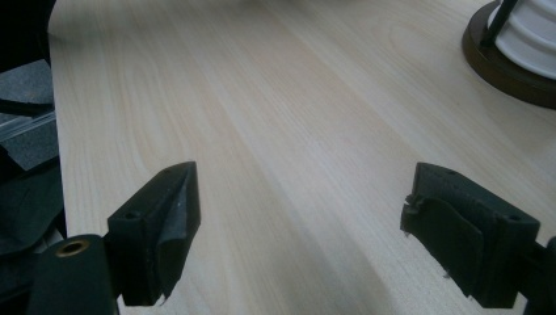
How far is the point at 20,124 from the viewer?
1165 mm

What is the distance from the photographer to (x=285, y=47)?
0.726 ft

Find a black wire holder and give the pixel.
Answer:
[504, 72]

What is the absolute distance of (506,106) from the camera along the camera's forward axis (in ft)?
0.56

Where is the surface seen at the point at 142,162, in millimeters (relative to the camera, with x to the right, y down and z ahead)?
(-83, 3, 174)

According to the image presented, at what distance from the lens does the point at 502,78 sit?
17.3cm

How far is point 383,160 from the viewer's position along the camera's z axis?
0.16 metres

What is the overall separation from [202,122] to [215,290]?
103mm

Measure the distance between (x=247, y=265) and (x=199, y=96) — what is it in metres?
0.12

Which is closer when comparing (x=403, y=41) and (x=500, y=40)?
(x=500, y=40)

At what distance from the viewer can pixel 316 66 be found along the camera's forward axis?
0.21 metres

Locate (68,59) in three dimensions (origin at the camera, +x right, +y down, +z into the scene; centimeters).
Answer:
(-17.6, -8.2, 23.8)

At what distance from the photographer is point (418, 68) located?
0.20 m

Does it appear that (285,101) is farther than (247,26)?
No

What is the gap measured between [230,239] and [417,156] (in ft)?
0.36

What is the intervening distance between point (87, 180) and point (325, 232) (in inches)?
5.64

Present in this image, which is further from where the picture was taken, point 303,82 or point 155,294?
point 303,82

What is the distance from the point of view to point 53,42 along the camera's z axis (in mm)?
254
